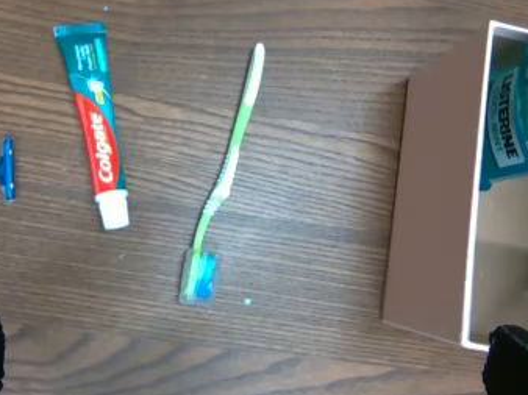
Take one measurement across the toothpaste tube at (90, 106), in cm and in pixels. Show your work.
Physical size ≈ 14.3 cm
Edge pixels: (79, 25), (108, 229)
Size in the image = √((108 − 79)² + (229 − 25)²) = 206 px
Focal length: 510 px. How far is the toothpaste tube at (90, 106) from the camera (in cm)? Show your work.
Distance = focal length × physical size / size in the image = 510 × 14.3 / 206 = 35.4 cm
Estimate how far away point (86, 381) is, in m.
0.321
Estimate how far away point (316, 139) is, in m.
0.374
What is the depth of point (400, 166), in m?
0.373
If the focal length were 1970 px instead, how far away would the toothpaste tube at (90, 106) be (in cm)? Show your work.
Distance = focal length × physical size / size in the image = 1970 × 14.3 / 206 = 136.8 cm
